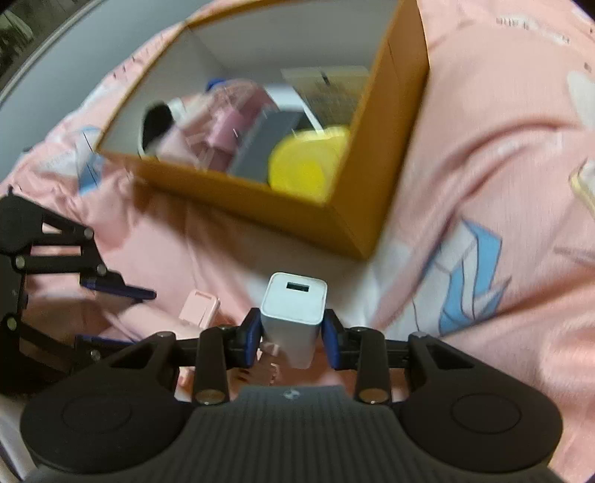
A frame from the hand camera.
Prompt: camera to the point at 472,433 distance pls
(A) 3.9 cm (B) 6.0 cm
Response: (A) 3.9 cm

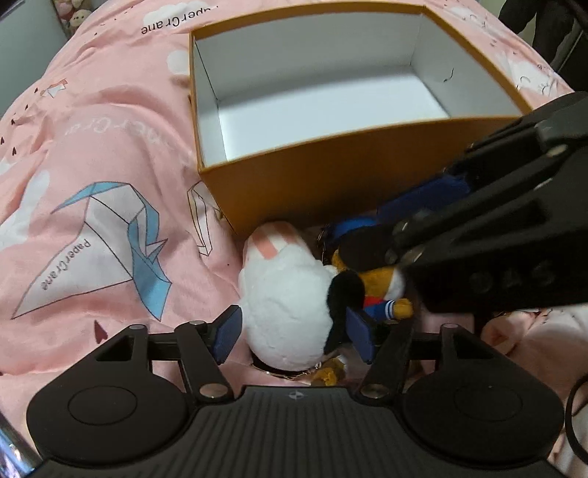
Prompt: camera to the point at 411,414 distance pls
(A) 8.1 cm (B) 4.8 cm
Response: (B) 4.8 cm

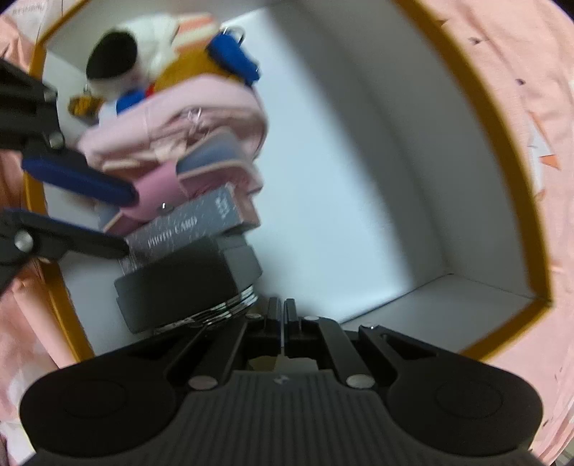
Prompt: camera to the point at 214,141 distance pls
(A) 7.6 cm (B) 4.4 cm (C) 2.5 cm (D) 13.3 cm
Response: (D) 13.3 cm

